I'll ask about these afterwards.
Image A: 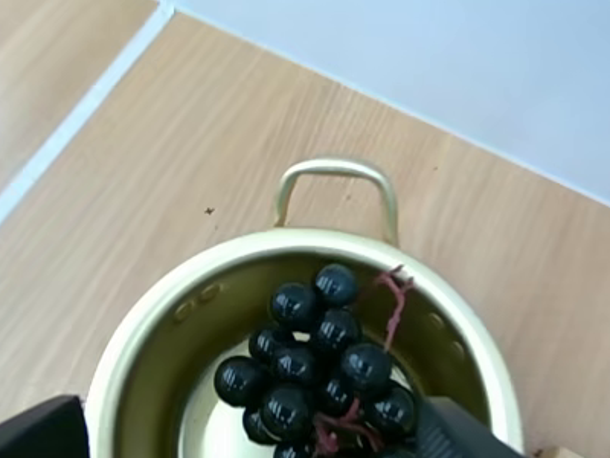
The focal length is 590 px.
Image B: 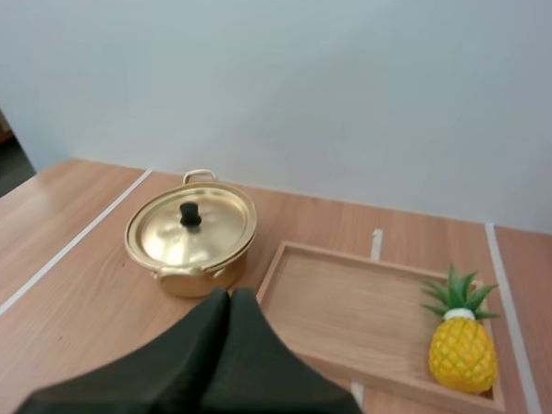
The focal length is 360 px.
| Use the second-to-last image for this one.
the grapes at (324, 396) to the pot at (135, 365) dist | 3.0 in. |
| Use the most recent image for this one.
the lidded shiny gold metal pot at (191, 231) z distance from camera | 17.7 in. |
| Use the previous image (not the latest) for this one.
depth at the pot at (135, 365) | 9.2 in. |
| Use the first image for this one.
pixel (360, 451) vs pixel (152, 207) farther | Pixel (152, 207). |
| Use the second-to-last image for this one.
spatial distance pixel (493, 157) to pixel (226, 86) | 6.7 in. |
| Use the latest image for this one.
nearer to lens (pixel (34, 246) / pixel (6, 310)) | Pixel (6, 310). |
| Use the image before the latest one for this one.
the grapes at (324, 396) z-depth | 8.8 in. |
